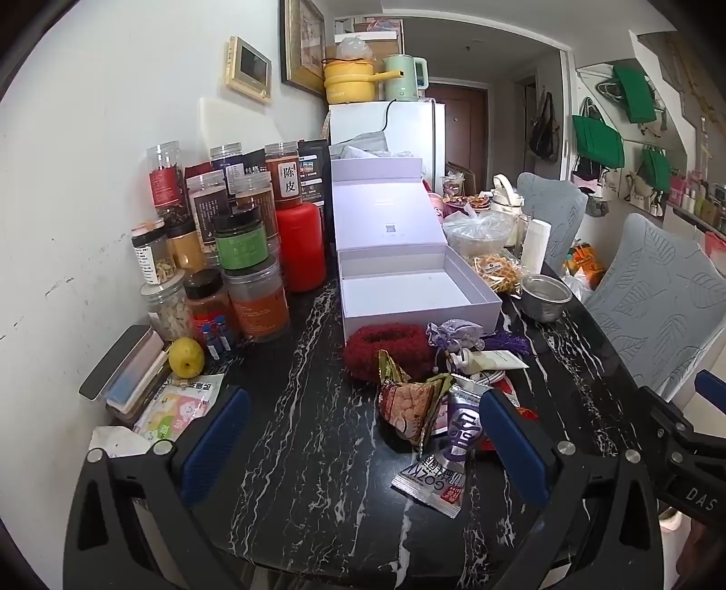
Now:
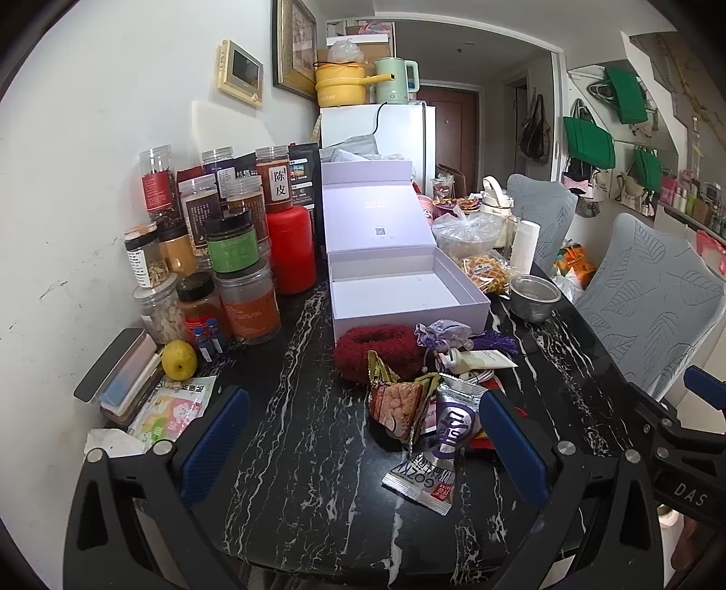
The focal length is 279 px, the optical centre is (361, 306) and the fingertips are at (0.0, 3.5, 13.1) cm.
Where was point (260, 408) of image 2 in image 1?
[266, 408]
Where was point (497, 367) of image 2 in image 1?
[509, 368]
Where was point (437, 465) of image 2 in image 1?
[447, 467]
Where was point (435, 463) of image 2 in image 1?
[446, 465]
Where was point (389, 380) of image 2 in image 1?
[400, 380]
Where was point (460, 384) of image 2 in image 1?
[472, 385]
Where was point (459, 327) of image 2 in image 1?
[471, 327]
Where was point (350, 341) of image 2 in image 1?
[360, 340]
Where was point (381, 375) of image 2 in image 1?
[393, 375]
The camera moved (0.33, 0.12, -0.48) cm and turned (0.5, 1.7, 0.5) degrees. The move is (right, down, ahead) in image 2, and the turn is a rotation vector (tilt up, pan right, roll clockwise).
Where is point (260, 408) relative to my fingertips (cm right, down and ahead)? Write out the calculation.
In image 1: (266, 408)
Lens distortion: small
With the camera's turn undone = (266, 408) rotated by (-0.5, -1.7, -0.5) degrees = (257, 413)
Shift in y = 413 − 408 = 5 px, too small to triangulate
Estimated depth ≈ 29.2 cm
Right of the camera ≈ -11.7 cm
Down from the camera ≈ 11.7 cm
Offset = (right, down, depth) − fingertips = (-11.7, 11.7, 29.2) − (0.0, 3.5, 13.1) = (-11.7, 8.2, 16.1) cm
Between the fingers? no
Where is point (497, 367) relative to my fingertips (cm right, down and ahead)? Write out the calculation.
In image 1: (509, 368)
Lens distortion: too large to triangulate
Estimated depth ≈ 30.1 cm
Right of the camera ≈ 16.4 cm
Down from the camera ≈ 7.3 cm
Offset = (right, down, depth) − fingertips = (16.4, 7.3, 30.1) − (0.0, 3.5, 13.1) = (16.4, 3.8, 17.0) cm
Between the fingers? no
